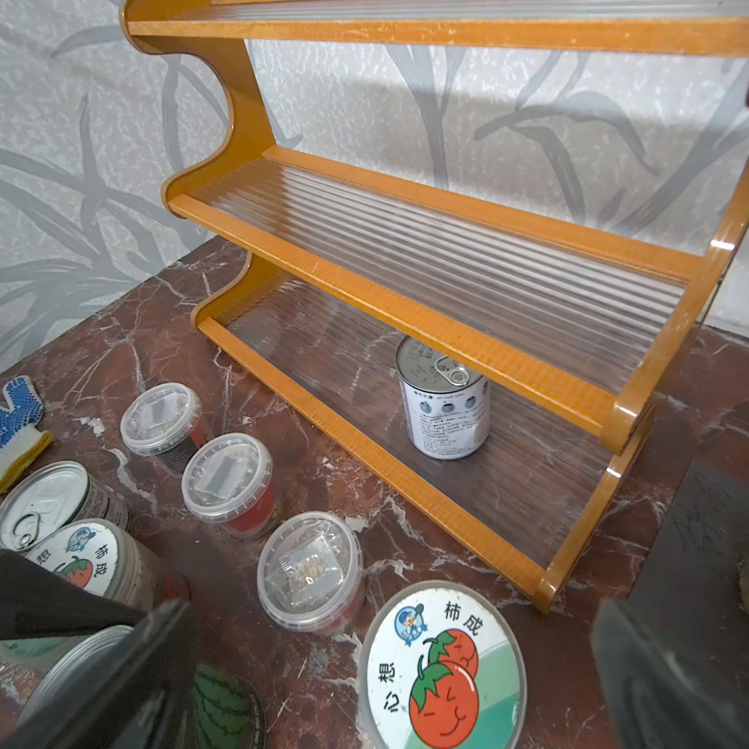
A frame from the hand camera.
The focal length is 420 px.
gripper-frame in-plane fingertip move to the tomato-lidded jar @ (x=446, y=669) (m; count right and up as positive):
0.025, -0.129
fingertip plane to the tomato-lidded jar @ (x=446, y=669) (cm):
6.6
